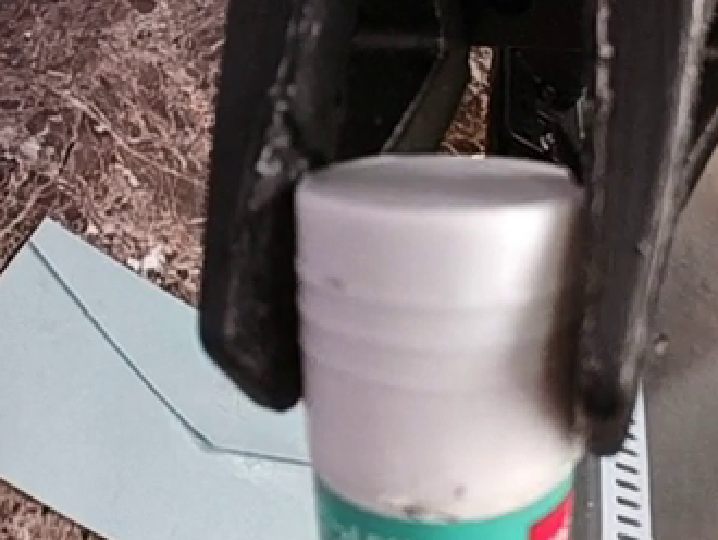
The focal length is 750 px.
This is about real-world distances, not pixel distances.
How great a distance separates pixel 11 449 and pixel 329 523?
233 mm

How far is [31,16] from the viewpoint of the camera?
365 mm

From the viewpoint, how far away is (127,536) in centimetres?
25.7

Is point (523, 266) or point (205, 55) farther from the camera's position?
point (205, 55)

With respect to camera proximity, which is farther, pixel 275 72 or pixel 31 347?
pixel 31 347

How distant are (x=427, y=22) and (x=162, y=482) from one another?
8.90 inches

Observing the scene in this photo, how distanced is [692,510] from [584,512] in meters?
0.091

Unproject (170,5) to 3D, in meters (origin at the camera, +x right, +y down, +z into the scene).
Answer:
(-0.116, -0.157, 0.423)

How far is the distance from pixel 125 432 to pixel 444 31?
0.226 meters

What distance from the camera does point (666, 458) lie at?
41.6cm

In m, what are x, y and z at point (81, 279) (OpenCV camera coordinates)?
(-0.118, 0.005, 0.303)

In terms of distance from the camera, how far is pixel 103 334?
29.5 centimetres

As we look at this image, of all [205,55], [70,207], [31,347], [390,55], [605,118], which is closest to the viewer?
[605,118]

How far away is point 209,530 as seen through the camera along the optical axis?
0.898ft

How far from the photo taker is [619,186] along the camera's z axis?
0.048 metres

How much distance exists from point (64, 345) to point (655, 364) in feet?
1.168

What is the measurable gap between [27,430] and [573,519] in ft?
0.857

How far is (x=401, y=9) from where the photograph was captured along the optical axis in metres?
0.099

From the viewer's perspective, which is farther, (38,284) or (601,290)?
(38,284)

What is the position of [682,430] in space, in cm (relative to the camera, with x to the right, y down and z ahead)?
(20.2, 10.3, 43.4)

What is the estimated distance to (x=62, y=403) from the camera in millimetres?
271

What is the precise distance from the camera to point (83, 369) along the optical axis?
283mm

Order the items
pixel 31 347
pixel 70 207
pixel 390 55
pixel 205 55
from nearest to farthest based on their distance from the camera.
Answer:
pixel 390 55 < pixel 31 347 < pixel 70 207 < pixel 205 55
